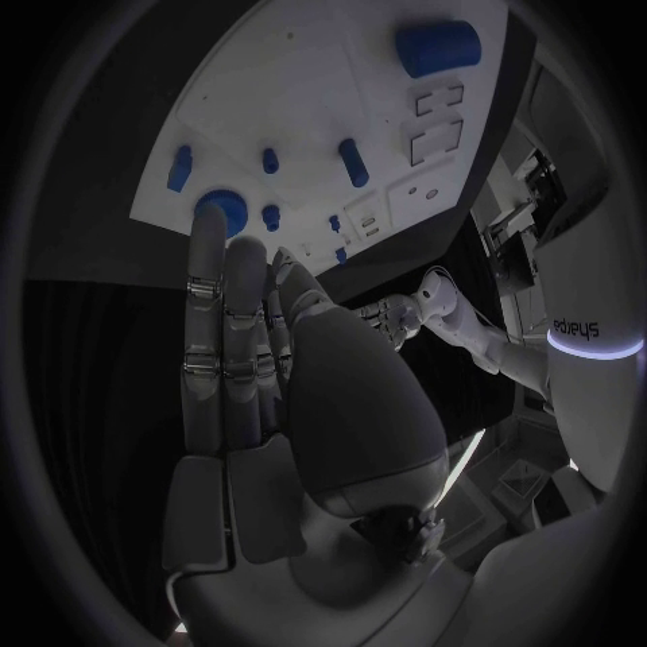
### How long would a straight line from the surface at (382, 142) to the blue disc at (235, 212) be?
17.5 cm

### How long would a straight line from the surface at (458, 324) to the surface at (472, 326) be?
5.7 cm

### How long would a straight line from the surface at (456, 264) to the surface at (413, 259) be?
85.9 cm

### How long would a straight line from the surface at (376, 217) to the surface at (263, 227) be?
18.5 cm

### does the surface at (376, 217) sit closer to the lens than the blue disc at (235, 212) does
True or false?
false

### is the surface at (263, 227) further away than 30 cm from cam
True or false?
false

